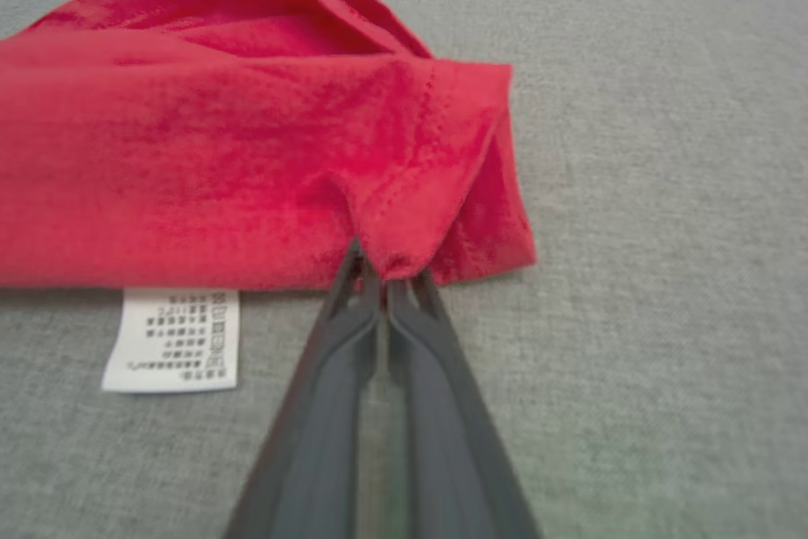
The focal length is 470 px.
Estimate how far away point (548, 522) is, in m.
0.08
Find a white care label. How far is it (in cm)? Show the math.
Location: (174, 339)
Edge pixels: (115, 341), (240, 341)
Size in the image = 240 - 115 = 125 px
True size ≈ 2.7 cm
Distance = focal length · true size / size in the image = 470 · 2.7 / 125 = 10.2 cm
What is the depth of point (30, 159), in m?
0.10
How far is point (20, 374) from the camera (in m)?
0.10
